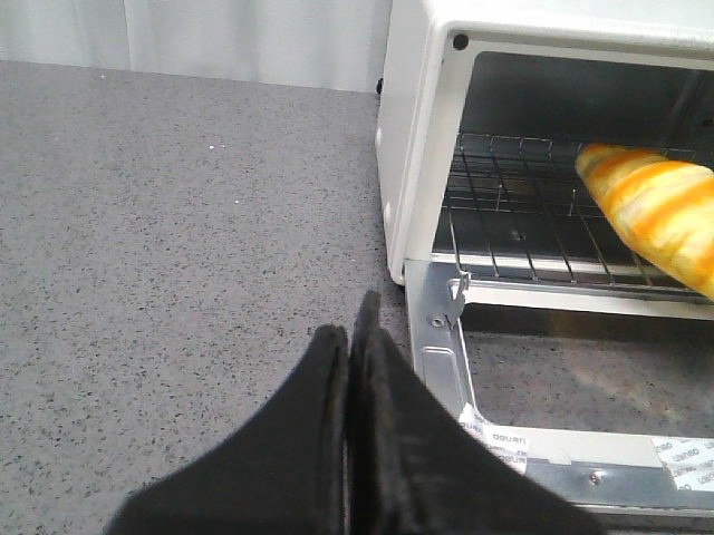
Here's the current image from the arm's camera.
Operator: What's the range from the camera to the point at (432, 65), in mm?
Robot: 284 mm.
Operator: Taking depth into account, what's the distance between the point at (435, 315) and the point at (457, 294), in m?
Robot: 0.020 m.
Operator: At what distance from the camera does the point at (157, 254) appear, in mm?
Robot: 414 mm.
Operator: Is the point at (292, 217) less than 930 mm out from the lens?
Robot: Yes.
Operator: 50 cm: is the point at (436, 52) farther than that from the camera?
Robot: No.
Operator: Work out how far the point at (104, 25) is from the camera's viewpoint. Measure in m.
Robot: 0.651 m.
